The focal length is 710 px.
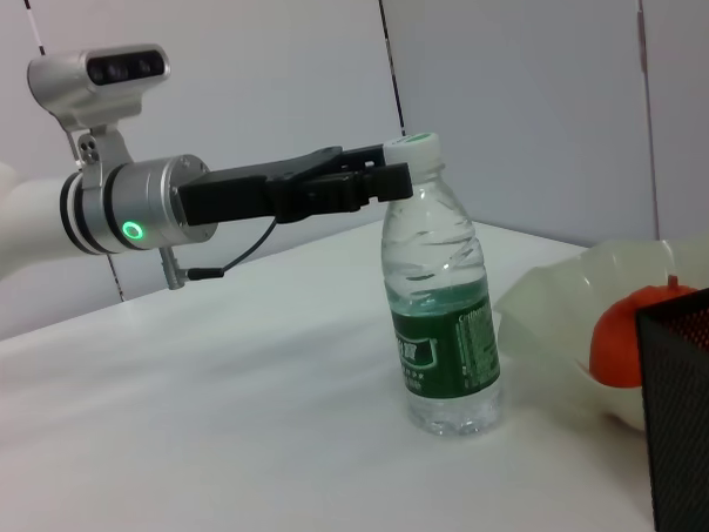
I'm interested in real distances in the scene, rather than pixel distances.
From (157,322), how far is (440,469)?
0.43 m

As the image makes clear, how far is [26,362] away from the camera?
705 millimetres

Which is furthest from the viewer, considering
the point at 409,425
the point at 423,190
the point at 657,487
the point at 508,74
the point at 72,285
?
the point at 72,285

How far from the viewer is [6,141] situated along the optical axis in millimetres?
779

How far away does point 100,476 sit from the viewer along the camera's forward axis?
46.8 cm

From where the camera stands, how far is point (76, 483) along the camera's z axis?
466mm

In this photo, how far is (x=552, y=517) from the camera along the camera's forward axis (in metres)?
0.35

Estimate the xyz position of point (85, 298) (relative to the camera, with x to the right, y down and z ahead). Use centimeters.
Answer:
(-31.8, 3.9, 84.6)

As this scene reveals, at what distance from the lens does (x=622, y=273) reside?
50.8cm

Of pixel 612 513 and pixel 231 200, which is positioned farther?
pixel 231 200

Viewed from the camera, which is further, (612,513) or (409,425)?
(409,425)

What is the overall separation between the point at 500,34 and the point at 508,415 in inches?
17.11

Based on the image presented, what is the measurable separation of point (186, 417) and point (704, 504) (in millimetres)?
359

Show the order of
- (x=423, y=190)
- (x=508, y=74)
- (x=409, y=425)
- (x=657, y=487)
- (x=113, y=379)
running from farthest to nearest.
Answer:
(x=508, y=74), (x=113, y=379), (x=409, y=425), (x=423, y=190), (x=657, y=487)

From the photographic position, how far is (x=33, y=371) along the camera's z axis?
0.68 metres

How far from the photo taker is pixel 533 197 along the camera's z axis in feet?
2.48

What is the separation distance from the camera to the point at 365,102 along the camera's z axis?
923mm

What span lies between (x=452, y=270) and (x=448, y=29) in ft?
1.60

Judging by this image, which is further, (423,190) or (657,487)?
(423,190)

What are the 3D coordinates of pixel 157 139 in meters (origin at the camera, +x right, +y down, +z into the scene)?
(-0.230, -0.148, 0.837)

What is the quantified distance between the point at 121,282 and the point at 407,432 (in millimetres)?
527

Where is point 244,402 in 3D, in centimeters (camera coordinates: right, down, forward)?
(-8.1, 10.1, 52.8)

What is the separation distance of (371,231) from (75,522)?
22.11 inches
